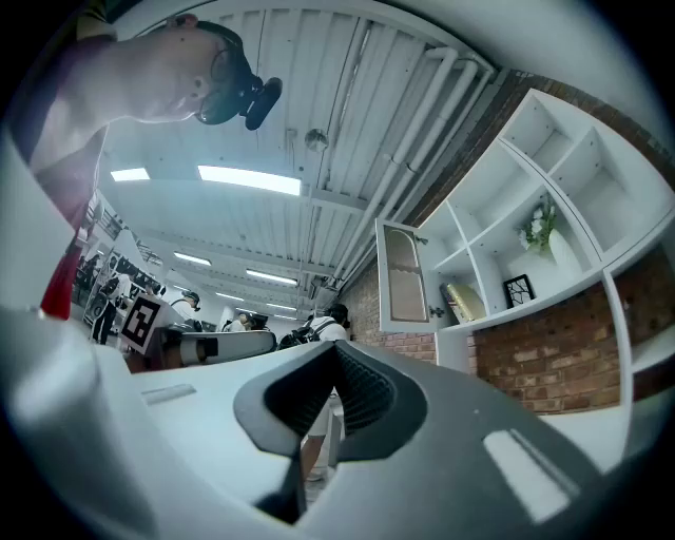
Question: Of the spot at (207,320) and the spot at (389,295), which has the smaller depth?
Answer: It looks like the spot at (389,295) is nearer.

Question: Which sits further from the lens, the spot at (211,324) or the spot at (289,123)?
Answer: The spot at (211,324) is more distant.

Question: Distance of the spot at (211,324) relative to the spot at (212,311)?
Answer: I'd say 39 cm.

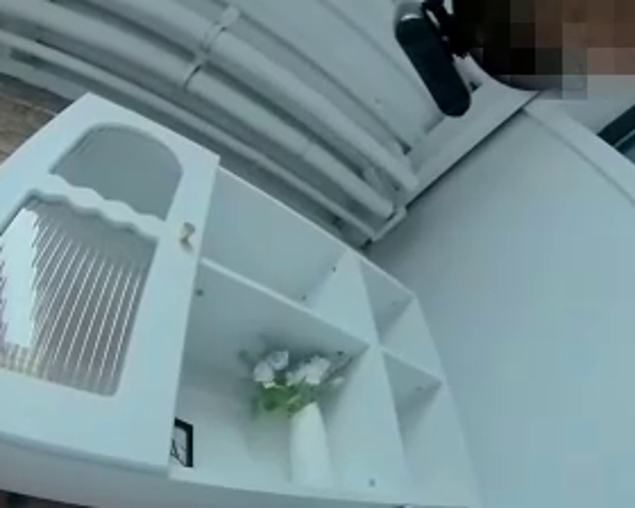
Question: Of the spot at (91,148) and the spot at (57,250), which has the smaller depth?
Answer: It looks like the spot at (57,250) is nearer.

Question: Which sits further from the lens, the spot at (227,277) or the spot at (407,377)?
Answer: The spot at (407,377) is more distant.

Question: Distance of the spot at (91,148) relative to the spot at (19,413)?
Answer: I'd say 45 cm.

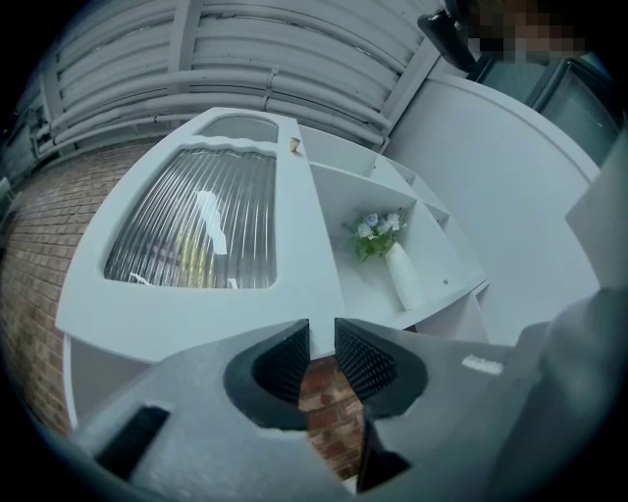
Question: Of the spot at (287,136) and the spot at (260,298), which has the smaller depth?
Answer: It looks like the spot at (260,298) is nearer.

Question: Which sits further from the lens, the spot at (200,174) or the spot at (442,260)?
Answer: The spot at (442,260) is more distant.

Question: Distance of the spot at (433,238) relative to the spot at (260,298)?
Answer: I'd say 49 cm.

